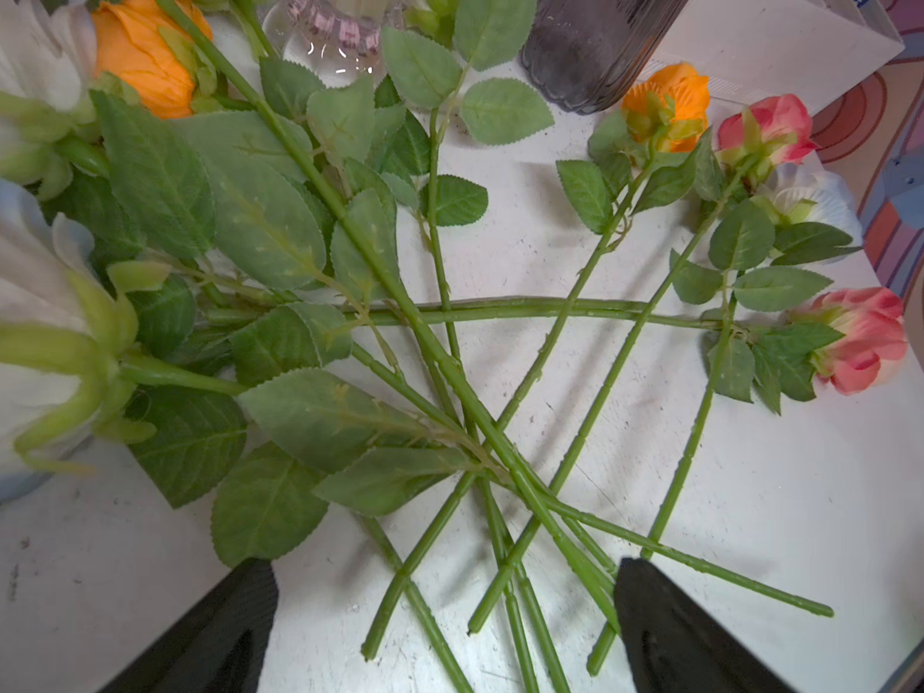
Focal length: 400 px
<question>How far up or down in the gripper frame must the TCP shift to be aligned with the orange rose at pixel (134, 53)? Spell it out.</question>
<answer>five inches up</answer>
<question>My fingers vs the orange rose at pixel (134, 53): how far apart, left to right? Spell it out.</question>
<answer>five inches left</answer>
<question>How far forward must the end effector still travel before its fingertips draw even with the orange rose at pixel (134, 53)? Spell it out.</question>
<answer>five inches</answer>
